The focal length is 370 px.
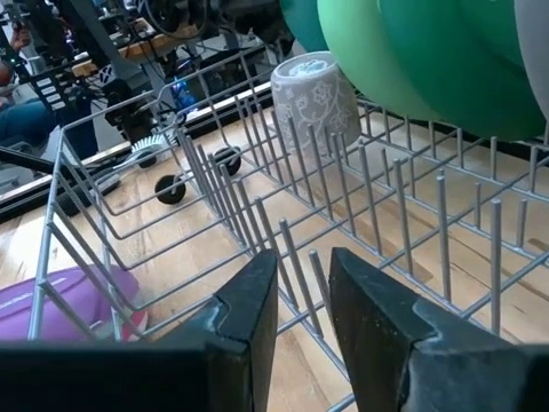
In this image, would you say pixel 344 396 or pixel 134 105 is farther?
pixel 134 105

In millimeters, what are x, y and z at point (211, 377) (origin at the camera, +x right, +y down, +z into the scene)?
(-6, 17, 37)

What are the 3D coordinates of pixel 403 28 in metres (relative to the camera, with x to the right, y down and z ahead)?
(0.109, -0.151, 0.311)

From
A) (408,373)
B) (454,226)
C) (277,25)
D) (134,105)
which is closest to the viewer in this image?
(408,373)

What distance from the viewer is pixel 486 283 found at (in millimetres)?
285

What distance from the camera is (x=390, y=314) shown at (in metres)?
0.068

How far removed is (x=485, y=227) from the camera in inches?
13.10

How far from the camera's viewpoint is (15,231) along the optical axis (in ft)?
2.131

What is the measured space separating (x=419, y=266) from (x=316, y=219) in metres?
0.125

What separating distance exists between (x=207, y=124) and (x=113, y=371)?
72.9 cm

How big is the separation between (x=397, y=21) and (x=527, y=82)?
12.6 cm

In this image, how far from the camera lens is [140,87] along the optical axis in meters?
0.675

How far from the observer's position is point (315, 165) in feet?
1.656

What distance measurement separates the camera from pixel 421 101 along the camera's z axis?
34.5 centimetres

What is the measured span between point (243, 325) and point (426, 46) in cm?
31.7

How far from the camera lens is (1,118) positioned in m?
2.426

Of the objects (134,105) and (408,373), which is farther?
(134,105)
